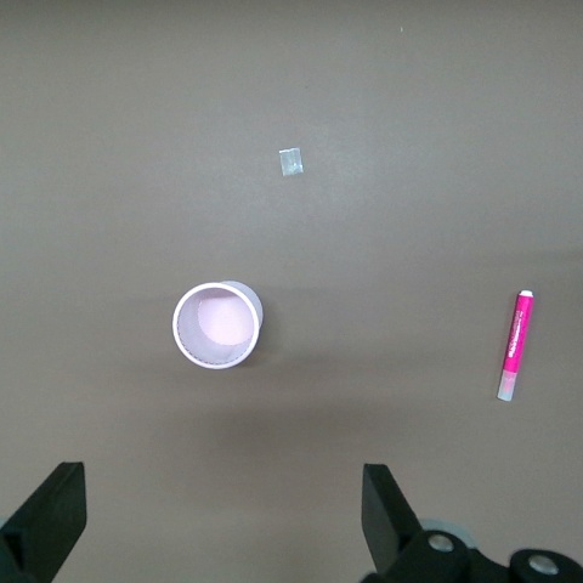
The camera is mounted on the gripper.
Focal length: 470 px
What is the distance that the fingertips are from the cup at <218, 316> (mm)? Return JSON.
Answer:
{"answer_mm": 413}
